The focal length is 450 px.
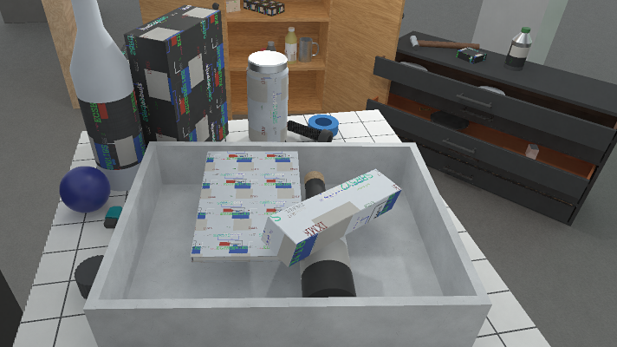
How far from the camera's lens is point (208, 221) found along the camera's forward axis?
0.545 m

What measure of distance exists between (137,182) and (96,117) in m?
0.113

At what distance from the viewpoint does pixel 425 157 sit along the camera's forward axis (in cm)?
203.4

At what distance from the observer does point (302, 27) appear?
93.85 inches

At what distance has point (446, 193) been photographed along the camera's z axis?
6.236 feet

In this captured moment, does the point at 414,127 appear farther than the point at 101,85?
Yes

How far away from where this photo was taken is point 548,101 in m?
1.764

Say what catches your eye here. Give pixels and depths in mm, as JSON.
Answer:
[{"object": "jar", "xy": [267, 96], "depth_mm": 737}, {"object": "book", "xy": [243, 204], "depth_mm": 571}, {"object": "plug", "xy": [113, 217], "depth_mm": 614}, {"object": "ball", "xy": [84, 189], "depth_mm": 598}]

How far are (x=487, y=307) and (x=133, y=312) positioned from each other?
1.147ft

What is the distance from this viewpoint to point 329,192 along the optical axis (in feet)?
1.788

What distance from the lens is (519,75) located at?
1726 mm

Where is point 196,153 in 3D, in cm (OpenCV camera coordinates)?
(-16.8, -2.9, 66.7)

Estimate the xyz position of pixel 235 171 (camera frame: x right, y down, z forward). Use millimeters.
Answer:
(-101, -3, 618)

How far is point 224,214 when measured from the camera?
1.823ft

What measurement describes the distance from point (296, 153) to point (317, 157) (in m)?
0.044

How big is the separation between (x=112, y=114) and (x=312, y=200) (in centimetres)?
30.7

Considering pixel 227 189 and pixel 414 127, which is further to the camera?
pixel 414 127

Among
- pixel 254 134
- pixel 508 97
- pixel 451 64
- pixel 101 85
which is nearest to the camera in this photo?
pixel 101 85
